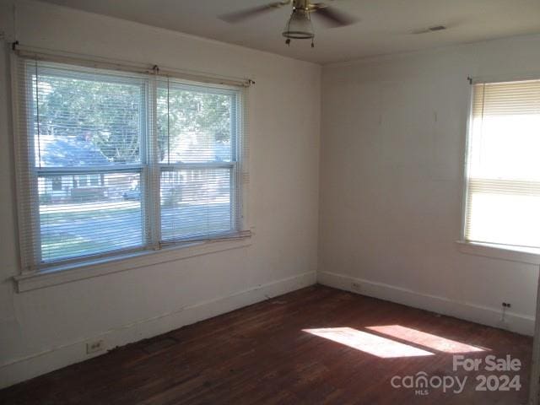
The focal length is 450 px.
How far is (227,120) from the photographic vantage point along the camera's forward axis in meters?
4.24

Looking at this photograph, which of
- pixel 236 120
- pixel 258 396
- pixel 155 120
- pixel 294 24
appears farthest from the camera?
pixel 236 120

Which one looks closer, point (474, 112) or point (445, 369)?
point (445, 369)

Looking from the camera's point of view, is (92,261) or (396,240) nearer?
(92,261)

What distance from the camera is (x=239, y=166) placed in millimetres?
4352

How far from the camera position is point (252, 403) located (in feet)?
9.27

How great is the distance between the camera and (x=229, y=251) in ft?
14.4

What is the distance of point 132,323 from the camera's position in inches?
143

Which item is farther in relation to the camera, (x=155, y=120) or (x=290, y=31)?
(x=155, y=120)

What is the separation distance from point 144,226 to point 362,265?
245 cm

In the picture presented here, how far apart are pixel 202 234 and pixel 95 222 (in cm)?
103

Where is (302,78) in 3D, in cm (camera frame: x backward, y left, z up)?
(-492, -35, 135)

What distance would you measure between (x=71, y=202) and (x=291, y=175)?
94.6 inches

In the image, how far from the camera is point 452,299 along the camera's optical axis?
429 cm

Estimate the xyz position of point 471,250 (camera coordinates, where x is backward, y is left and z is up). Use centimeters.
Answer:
(-414, -185, -44)

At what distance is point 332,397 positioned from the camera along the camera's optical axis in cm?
289

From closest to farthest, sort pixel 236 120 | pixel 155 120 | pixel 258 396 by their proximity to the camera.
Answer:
pixel 258 396 < pixel 155 120 < pixel 236 120

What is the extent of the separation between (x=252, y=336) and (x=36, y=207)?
77.4 inches

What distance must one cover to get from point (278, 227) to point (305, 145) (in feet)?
3.22

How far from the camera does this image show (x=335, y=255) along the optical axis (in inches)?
205

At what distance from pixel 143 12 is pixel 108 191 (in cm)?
132

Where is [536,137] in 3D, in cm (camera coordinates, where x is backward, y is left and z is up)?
(-374, -221, 54)

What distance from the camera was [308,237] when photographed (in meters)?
5.24
